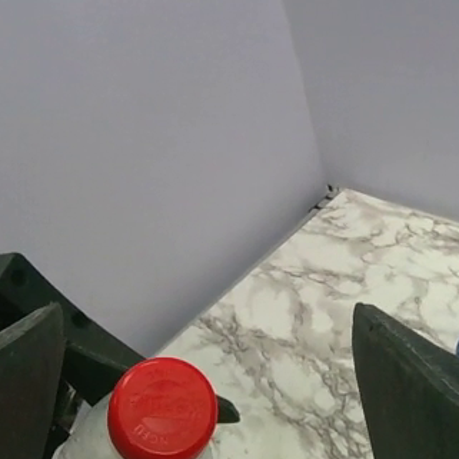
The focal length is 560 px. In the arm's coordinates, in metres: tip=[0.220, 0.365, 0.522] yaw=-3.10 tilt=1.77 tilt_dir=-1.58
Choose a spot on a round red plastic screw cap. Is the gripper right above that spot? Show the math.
Round red plastic screw cap: at (163, 401)
Spot straight below the gripper: below the image
Error right in the image ≈ -0.019 m
Error up in the image ≈ -0.006 m (measured parallel to the ground, though from here the point appears above the landing spot)
Image right, in the arm's axes = (cos(yaw), sin(yaw)) = (cos(-3.10), sin(-3.10)) = (-0.999, -0.042)
Image up, in the arm's axes = (-sin(yaw), cos(yaw)) = (0.042, -0.999)
Move = error right * image right + error up * image up = -0.019 * (-0.999, -0.042) + (-0.006) * (0.042, -0.999) = (0.019, 0.007) m
Goal = tip + move = (0.220, 0.365) + (0.019, 0.007) = (0.239, 0.372) m
Length of the move = sqrt(0.019^2 + 0.007^2) = 0.02025 m
Lined up (within 0.02 m)? 0.02025 >= 0.02, so no
